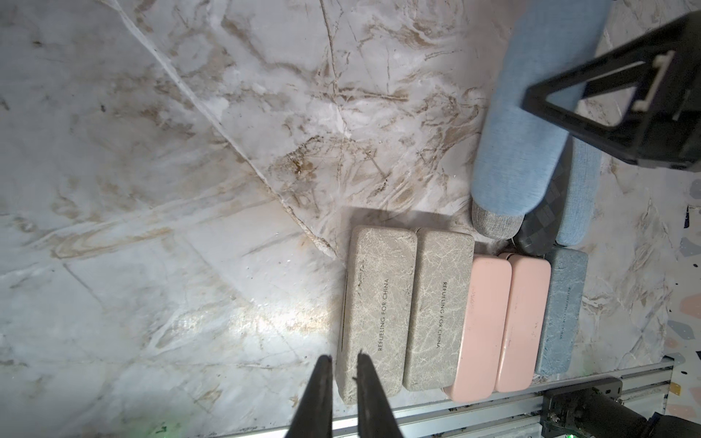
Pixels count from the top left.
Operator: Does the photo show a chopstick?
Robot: no
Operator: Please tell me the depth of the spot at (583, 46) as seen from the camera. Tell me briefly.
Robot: The depth is 180 mm.
